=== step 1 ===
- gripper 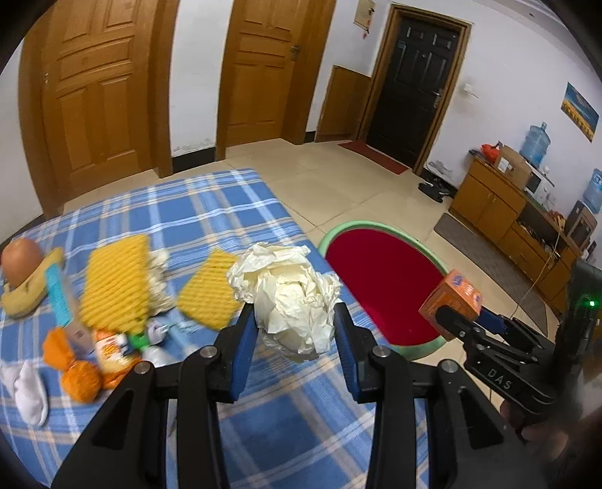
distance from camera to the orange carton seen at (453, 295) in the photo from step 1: 169 millimeters.
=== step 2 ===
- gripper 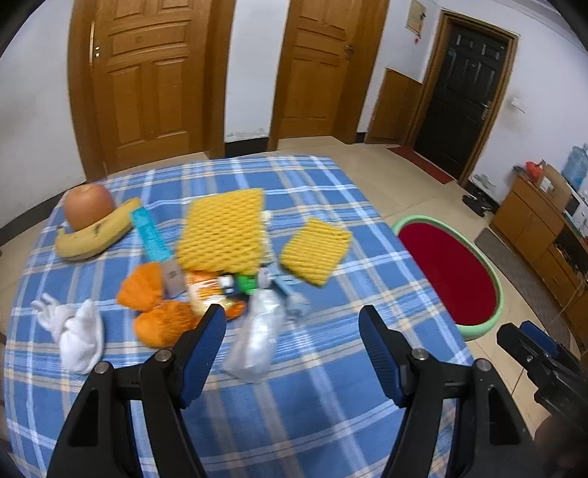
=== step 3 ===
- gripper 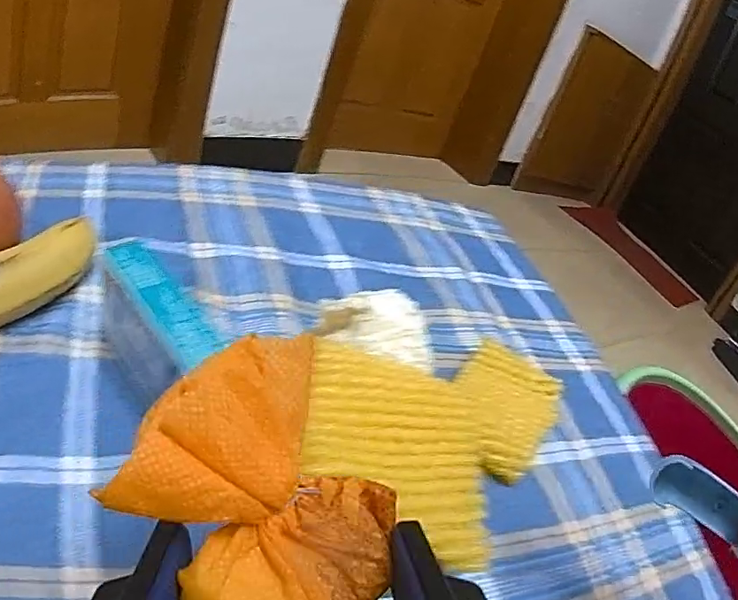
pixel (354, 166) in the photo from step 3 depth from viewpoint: 2050 millimeters.
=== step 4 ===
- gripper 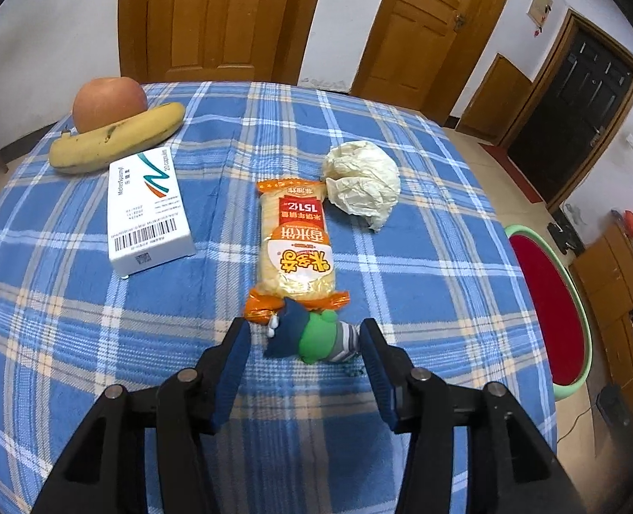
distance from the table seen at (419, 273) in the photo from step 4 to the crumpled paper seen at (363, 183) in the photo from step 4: 73 millimeters.
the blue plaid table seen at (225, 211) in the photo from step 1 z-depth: 314 millimeters.
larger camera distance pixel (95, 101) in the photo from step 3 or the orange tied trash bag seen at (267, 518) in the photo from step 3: Pixel (95, 101) in the photo from step 3.
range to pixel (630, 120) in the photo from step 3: 2629 millimeters.
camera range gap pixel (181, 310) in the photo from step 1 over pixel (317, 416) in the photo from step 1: 33 millimeters.
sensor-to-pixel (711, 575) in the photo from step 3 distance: 244 millimeters.
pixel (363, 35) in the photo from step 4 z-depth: 1102 millimeters.
